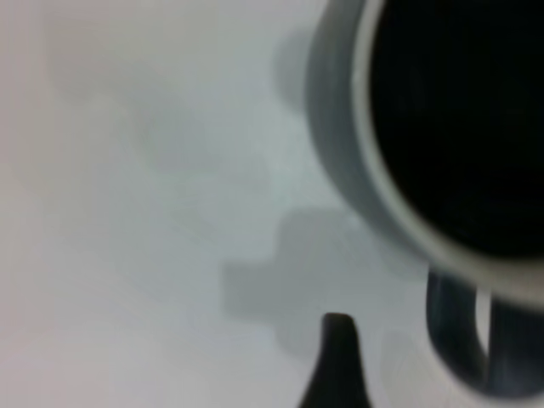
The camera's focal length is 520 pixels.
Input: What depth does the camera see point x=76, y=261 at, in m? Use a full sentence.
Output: The z-distance from the camera to point x=76, y=261 is 0.222 m.
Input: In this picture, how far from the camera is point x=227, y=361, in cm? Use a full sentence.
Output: The estimated depth of point x=227, y=361 from the camera is 22.9 cm.
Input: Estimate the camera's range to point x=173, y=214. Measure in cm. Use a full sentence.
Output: Along the camera's viewing axis, point x=173, y=214 is 21.7 cm out.
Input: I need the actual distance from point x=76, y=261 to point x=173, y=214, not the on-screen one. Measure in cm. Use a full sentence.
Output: From point x=76, y=261 to point x=173, y=214 it is 4.7 cm.
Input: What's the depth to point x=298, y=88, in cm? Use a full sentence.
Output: The camera sees point x=298, y=88 at a depth of 20.6 cm.
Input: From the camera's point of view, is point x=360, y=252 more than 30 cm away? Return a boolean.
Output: false
